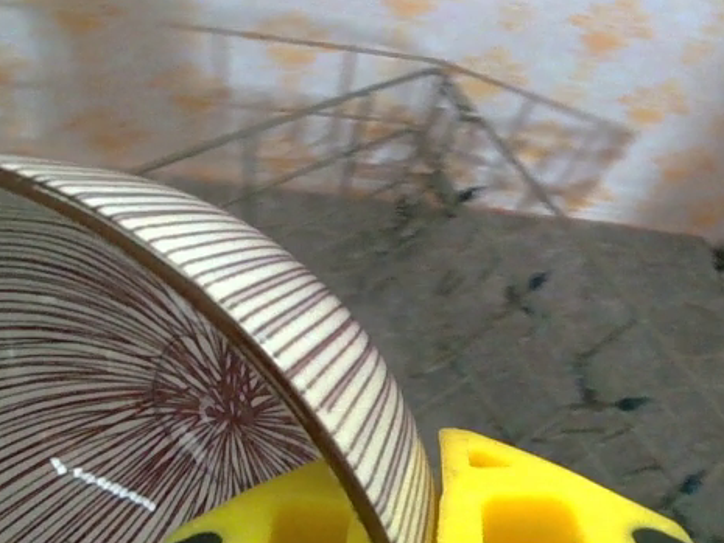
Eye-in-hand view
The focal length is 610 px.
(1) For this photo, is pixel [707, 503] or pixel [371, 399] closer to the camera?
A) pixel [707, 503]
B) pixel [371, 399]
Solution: B
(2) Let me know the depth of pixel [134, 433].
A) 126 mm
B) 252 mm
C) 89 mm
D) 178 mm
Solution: A
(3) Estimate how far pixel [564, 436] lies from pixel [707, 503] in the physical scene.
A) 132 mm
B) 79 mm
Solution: A
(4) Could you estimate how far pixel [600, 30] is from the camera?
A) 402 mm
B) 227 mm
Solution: A
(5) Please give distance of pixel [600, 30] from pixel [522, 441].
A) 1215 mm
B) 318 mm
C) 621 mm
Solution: B
